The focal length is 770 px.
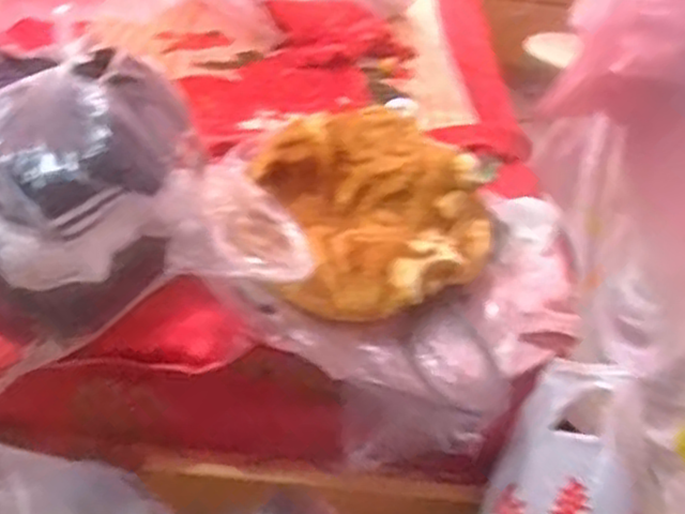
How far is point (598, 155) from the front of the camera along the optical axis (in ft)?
4.414

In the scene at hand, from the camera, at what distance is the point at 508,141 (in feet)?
4.597

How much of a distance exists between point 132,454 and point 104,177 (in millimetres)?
337

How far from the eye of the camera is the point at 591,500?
27.63 inches

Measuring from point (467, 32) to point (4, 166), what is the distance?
1.066 m

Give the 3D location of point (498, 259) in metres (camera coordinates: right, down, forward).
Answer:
(0.162, 0.003, 0.806)

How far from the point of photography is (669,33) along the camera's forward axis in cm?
125.0

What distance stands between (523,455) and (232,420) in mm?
319

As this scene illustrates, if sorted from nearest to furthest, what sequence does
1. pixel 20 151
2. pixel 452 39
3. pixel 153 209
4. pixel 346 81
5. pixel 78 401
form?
pixel 20 151, pixel 153 209, pixel 78 401, pixel 346 81, pixel 452 39

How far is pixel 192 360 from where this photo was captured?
0.776m

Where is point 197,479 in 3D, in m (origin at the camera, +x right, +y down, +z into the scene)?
(-0.167, 0.256, 0.890)

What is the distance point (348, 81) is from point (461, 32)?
39.8cm

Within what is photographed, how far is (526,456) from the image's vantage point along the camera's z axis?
747 mm

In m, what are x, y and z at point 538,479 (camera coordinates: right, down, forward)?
(0.186, 0.210, 0.733)

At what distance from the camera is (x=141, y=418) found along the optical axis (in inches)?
33.74

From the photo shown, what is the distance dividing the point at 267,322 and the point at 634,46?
0.868 m

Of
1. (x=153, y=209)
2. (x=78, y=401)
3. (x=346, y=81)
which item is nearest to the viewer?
(x=153, y=209)

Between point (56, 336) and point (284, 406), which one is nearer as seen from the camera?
point (56, 336)

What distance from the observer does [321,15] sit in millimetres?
1297

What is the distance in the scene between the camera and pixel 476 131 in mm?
1423

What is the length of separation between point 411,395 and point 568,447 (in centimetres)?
15.8

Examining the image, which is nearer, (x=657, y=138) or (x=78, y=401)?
(x=78, y=401)

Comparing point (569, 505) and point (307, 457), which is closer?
point (569, 505)
